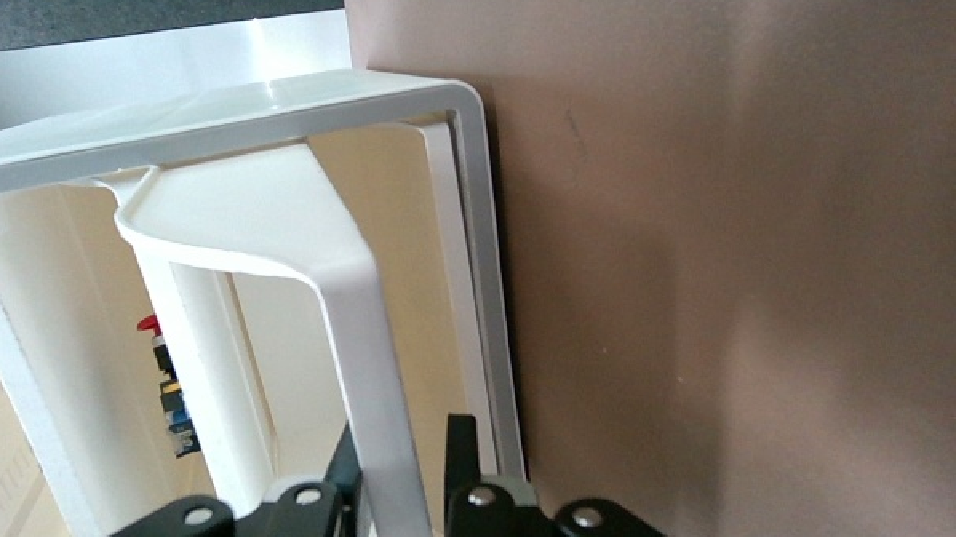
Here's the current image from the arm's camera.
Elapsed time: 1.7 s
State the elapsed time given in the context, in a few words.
1.7 seconds

How big is the sideways gap from the hand to the white handle bar @ (352, 312), and which way?
0.9 cm left

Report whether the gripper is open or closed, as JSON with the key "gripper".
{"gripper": "open"}

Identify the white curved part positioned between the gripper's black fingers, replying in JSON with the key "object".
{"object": "handle"}

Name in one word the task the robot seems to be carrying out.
Opening

